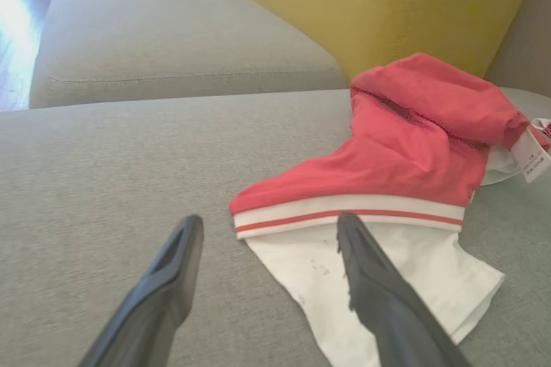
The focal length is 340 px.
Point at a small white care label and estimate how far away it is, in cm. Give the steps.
Pixel: (532, 157)
Endpoints: (517, 141), (542, 173)
Size in the image = sqrt((542 - 517)^2 + (173 - 141)^2) = 41 px
True size: about 2.8 cm
Distance = focal length * true size / size in the image = 340 * 2.8 / 41 = 23.2 cm
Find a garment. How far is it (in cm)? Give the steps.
Pixel: (402, 175)
Endpoints: (334, 152), (487, 309)
Size in the image = sqrt((487 - 334)^2 + (309 - 152)^2) = 219 px
True size: about 13.5 cm
Distance = focal length * true size / size in the image = 340 * 13.5 / 219 = 21.0 cm
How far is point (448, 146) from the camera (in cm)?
25.0
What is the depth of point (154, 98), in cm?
54.2
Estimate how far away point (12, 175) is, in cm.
25.2
